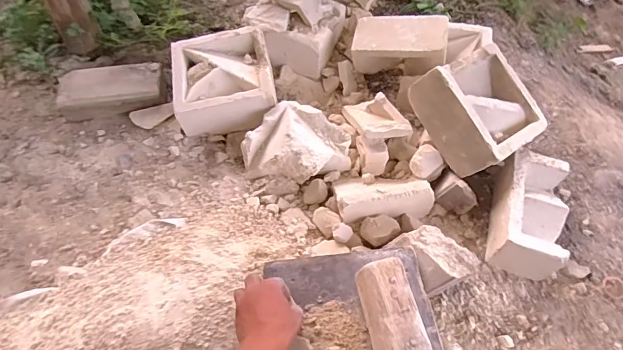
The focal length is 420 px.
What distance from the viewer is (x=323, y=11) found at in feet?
3.235

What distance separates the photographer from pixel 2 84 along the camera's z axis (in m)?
0.959

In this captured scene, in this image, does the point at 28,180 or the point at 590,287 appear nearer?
the point at 590,287

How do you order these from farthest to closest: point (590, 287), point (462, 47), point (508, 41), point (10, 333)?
point (508, 41) > point (462, 47) > point (590, 287) > point (10, 333)

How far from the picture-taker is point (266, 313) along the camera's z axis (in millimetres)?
508

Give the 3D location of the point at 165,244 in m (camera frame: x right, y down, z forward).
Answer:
(-0.242, 0.116, 0.698)

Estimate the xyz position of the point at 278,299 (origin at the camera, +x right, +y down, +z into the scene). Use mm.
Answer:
(-43, 159, 534)

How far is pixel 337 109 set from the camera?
956 mm

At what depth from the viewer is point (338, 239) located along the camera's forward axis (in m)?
0.725

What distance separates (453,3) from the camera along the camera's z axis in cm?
113.7

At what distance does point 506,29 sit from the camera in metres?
1.091

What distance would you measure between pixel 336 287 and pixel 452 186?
297 millimetres

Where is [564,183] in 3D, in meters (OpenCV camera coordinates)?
(0.502, 0.017, 0.834)

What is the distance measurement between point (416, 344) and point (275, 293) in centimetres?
18.4

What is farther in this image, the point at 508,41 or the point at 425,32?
the point at 508,41

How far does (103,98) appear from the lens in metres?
0.858

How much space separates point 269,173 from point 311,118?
5.30 inches

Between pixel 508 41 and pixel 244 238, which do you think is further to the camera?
pixel 508 41

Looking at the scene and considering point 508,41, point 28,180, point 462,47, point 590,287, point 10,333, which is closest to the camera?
point 10,333

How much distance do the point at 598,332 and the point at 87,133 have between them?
101.7cm

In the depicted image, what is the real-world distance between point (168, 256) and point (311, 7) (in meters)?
0.618

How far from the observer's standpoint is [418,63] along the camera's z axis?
98.3 centimetres

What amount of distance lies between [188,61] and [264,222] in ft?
1.329
